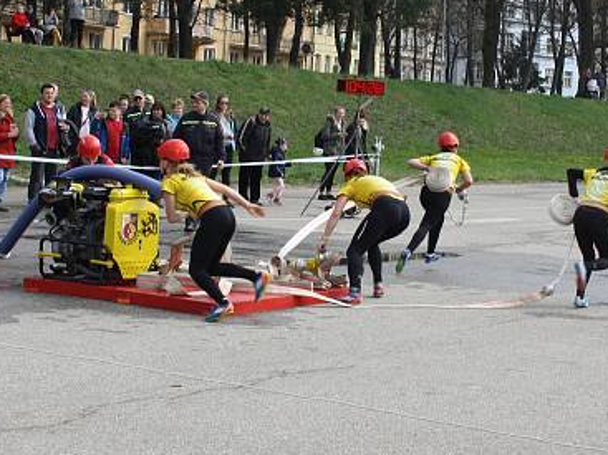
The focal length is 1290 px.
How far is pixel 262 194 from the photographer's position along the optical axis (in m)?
27.4

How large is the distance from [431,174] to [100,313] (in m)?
5.68

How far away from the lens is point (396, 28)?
56.3 meters

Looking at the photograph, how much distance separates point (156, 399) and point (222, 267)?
11.1 ft

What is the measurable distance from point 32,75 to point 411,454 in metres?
29.7

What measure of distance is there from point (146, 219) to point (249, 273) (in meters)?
1.45

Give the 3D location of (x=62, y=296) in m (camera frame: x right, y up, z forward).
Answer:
(-2.26, -0.65, 12.17)

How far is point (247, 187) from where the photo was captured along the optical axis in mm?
24727

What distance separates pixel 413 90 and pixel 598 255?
37.4 metres

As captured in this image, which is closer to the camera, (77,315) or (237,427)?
(237,427)

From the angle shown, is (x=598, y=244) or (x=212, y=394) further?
(x=598, y=244)

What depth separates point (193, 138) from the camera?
20.3m

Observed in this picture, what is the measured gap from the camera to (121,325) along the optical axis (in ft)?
35.3

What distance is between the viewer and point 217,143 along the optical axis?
20.9 m

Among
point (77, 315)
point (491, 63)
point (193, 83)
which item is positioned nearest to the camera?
point (77, 315)

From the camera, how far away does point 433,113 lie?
162 ft

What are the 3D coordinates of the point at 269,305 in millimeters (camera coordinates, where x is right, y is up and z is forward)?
(-322, -720, 12037)

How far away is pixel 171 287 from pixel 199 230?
112cm

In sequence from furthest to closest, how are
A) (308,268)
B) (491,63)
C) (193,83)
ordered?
1. (491,63)
2. (193,83)
3. (308,268)

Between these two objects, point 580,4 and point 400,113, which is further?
point 580,4

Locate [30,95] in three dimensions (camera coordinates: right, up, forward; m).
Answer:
(-7.18, 3.49, 34.06)

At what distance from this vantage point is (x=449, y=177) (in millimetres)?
15704

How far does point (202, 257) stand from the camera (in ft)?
36.6
